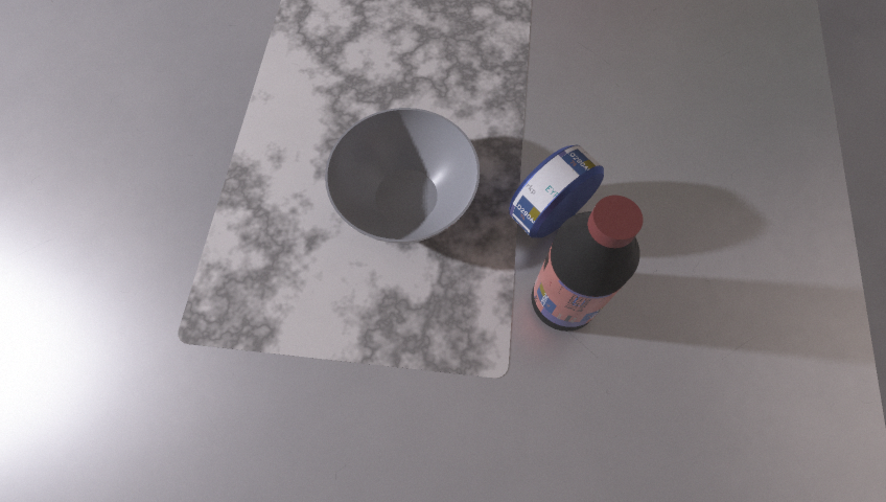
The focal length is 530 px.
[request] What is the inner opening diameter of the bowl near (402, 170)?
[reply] About 5.2 inches
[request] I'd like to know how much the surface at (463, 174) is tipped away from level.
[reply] About 52°
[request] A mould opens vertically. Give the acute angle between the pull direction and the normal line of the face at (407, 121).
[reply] About 61°
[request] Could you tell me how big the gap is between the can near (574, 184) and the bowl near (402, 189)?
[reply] About 1.2 inches
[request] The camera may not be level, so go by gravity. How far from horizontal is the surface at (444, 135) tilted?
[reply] About 59°
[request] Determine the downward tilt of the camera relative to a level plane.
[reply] About 67°
